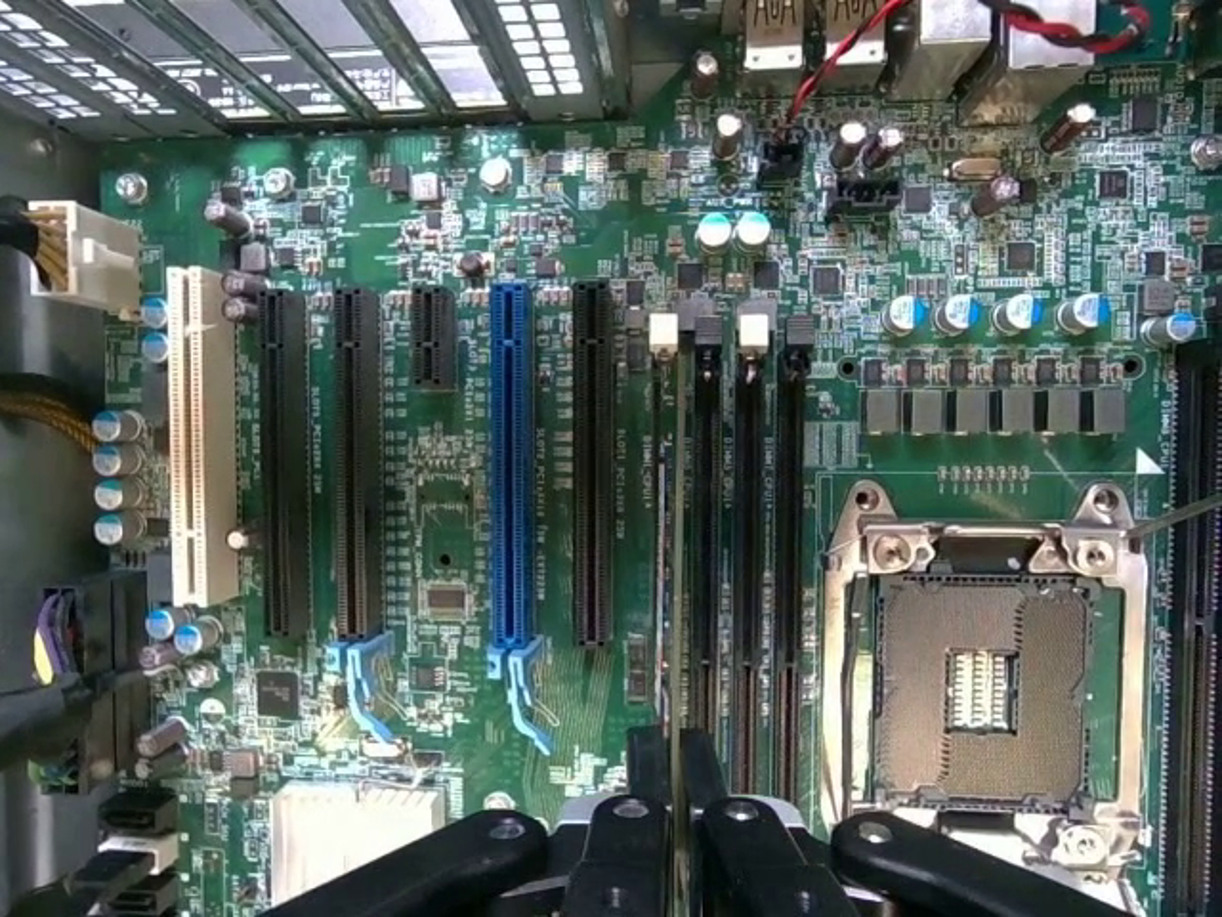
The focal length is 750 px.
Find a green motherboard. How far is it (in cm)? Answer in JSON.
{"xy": [449, 572], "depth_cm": 19.9}
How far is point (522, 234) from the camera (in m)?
0.194
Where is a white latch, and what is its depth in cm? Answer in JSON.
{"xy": [661, 333], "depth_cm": 17.3}
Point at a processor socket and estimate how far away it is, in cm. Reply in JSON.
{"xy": [991, 671], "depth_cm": 18.5}
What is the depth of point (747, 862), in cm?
8.7
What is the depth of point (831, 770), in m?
0.189
